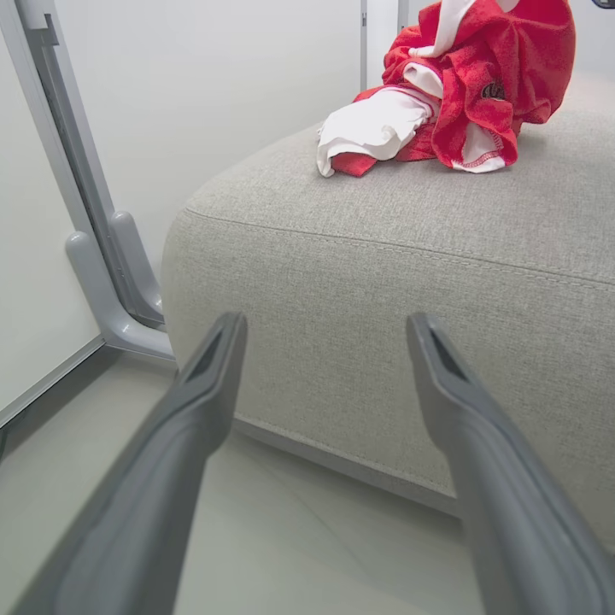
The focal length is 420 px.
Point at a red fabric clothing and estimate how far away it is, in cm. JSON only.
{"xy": [500, 69], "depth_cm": 34.3}
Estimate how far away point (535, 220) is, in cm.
29.0
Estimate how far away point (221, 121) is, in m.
0.809
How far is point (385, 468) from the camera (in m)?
0.389
